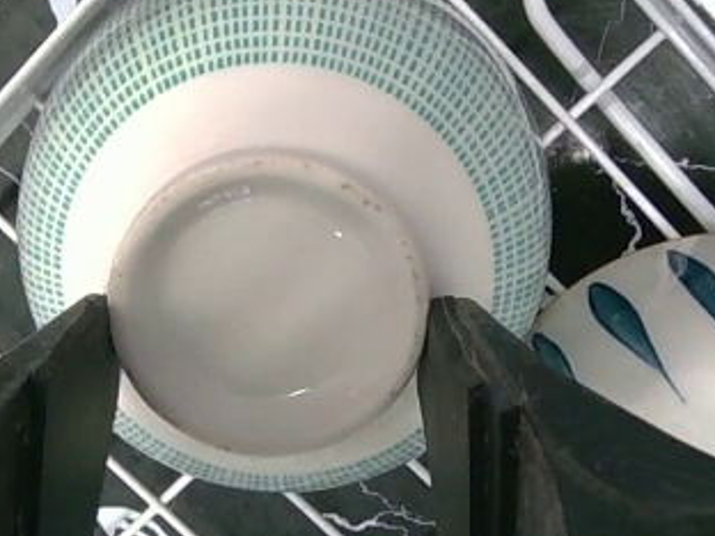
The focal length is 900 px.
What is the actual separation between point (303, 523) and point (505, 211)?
147mm

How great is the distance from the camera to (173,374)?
0.457 feet

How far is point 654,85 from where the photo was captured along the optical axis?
0.232 meters

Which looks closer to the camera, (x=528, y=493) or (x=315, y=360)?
(x=528, y=493)

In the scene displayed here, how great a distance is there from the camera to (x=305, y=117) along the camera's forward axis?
0.137 metres

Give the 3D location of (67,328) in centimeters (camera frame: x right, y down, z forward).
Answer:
(-3.9, 0.8, 12.2)

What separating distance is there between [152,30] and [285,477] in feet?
0.264

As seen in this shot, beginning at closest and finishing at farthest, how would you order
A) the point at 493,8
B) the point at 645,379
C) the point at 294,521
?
the point at 645,379, the point at 493,8, the point at 294,521

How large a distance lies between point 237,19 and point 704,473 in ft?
0.319

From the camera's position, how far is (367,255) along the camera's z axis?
0.134 m

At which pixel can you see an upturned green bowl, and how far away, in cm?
[278, 90], 13.7 cm

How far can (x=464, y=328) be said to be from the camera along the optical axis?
127 millimetres

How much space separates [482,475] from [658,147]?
0.151 meters

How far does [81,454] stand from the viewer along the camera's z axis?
0.119 meters

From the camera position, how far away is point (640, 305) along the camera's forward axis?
185 mm

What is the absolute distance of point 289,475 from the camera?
161 millimetres

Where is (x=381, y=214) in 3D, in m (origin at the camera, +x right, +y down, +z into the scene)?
(0.003, -0.008, 0.133)

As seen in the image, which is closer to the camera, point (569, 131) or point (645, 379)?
point (645, 379)
